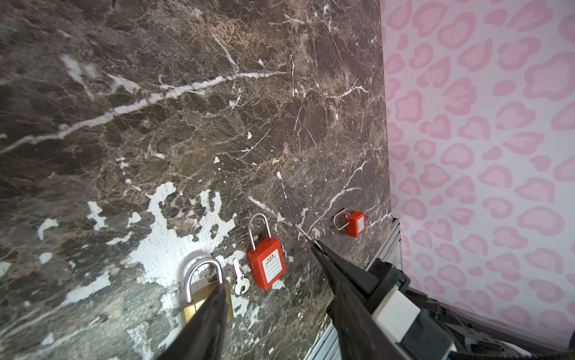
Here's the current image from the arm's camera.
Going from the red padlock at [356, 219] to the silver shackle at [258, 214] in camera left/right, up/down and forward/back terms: 18.6 cm left, 3.8 cm up and 17.4 cm back.
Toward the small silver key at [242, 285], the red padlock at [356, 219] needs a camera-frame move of 20.5 cm left, 4.2 cm down and 17.7 cm back.
